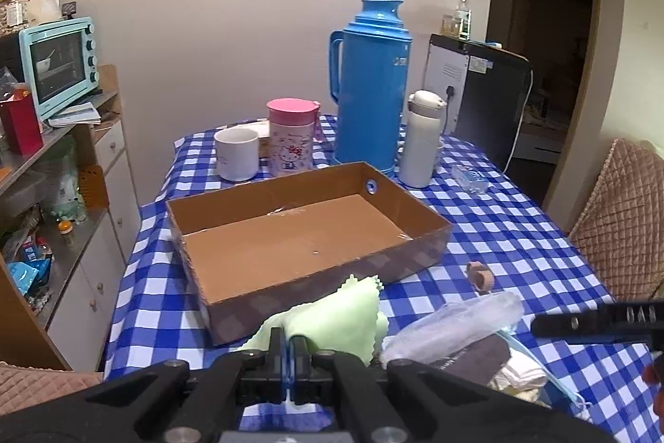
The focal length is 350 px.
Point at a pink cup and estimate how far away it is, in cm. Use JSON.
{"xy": [291, 139], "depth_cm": 60.8}
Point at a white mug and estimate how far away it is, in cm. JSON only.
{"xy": [237, 153], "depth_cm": 60.1}
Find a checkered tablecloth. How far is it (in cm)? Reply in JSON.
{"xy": [508, 229], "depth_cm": 55.5}
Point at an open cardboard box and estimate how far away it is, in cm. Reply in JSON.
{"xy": [310, 238], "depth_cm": 51.1}
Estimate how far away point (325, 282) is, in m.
0.371
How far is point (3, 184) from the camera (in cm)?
55.5
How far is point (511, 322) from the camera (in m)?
0.272
